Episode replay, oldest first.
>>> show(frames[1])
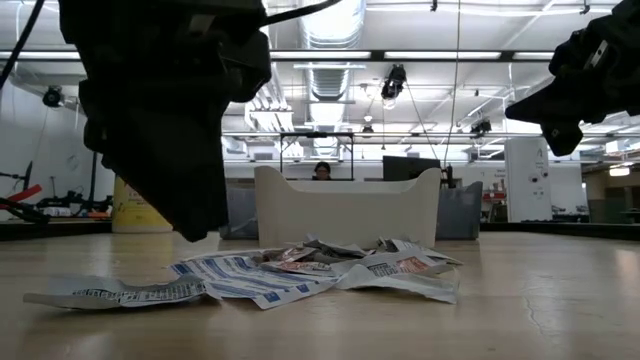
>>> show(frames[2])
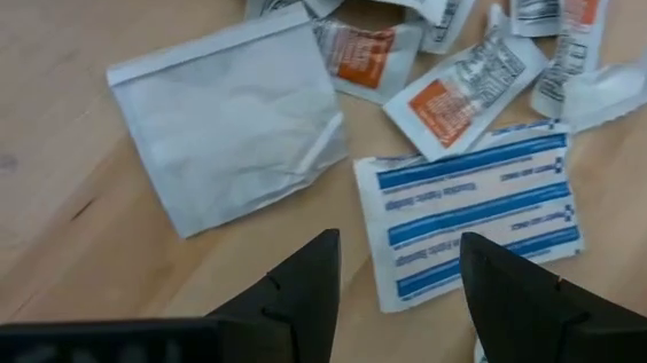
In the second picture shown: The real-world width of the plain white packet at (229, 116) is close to 6.9 centimetres.
